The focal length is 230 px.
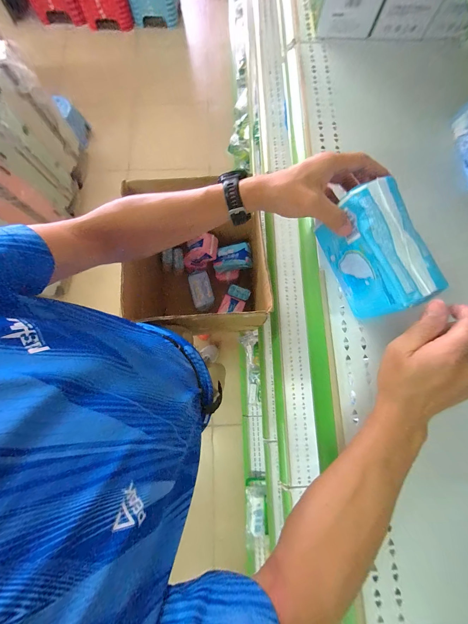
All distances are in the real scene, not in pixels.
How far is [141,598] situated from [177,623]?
0.128 feet

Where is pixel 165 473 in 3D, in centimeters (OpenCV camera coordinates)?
(-7.4, 17.4, 25.0)

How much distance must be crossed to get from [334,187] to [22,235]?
391 millimetres

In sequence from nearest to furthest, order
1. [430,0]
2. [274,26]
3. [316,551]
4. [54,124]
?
[316,551]
[430,0]
[274,26]
[54,124]

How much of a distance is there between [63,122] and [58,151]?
183 mm

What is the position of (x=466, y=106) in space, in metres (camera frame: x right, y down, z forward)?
(0.377, -0.332, 0.376)

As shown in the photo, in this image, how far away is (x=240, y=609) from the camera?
205 millimetres

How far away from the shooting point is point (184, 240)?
0.345 m

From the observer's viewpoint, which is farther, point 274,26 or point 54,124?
point 54,124

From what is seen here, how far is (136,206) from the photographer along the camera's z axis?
12.14 inches

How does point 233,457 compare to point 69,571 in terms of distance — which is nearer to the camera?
point 69,571

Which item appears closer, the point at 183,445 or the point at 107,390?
the point at 107,390

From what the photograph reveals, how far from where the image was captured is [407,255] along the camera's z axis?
10.18 inches

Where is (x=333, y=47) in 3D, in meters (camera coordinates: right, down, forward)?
(0.192, -0.510, 0.448)

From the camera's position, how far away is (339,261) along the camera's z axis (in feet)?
1.042

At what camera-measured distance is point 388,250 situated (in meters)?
0.260

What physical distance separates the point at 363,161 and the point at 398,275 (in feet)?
0.454

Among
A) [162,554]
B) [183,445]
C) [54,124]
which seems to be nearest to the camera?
[162,554]

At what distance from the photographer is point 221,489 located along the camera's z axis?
1094 millimetres

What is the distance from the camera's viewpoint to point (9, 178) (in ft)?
3.640

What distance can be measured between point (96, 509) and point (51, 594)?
42mm

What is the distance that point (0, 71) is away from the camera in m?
1.106

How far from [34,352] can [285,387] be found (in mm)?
548
